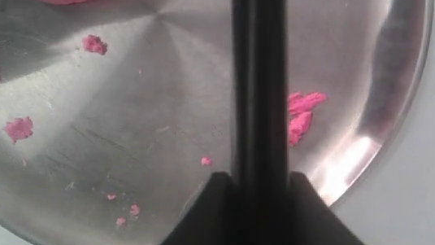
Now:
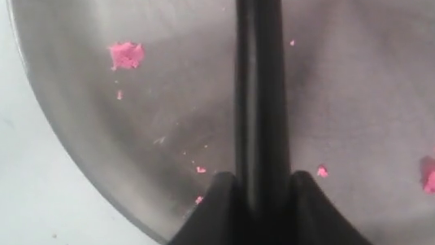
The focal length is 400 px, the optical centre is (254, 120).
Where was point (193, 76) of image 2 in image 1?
[76, 125]
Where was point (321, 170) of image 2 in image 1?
[204, 160]
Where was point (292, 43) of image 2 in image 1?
[140, 72]
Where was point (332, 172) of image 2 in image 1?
[212, 158]
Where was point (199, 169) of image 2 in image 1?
[110, 197]
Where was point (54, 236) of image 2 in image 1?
out of view
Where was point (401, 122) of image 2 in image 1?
hidden
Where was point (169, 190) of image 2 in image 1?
[91, 222]
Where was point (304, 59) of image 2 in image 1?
[155, 80]
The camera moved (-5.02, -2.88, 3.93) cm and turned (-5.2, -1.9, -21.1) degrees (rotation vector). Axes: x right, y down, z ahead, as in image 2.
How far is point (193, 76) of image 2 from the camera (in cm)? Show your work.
Match in image 1: (76, 125)
Lens distortion: small
Without the rotation = (76, 125) rotated by (5.2, 1.9, 21.1) degrees = (106, 28)
Shift in x = 106 - 193 = -87 px
Pixels from centre = 106 - 254 = -148 px
Depth = (focal length * move right - pixels from centre * move ahead) / shift = (400 * (-5.02) - (-148) * 3.93) / (-87) = (-2008 - (-581.64)) / (-87) = -1426.36 / (-87) = 16.4 cm
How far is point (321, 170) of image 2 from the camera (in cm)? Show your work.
Match in image 1: (204, 160)
Lens distortion: small
Without the rotation = (204, 160) rotated by (5.2, 1.9, 21.1) degrees = (213, 106)
Shift in x = 213 - 321 = -108 px
Pixels from centre = 213 - 254 = -41 px
Depth = (focal length * move right - pixels from centre * move ahead) / shift = (400 * (-5.02) - (-41) * 3.93) / (-108) = (-2008 - (-161.13)) / (-108) = -1846.87 / (-108) = 17.1 cm
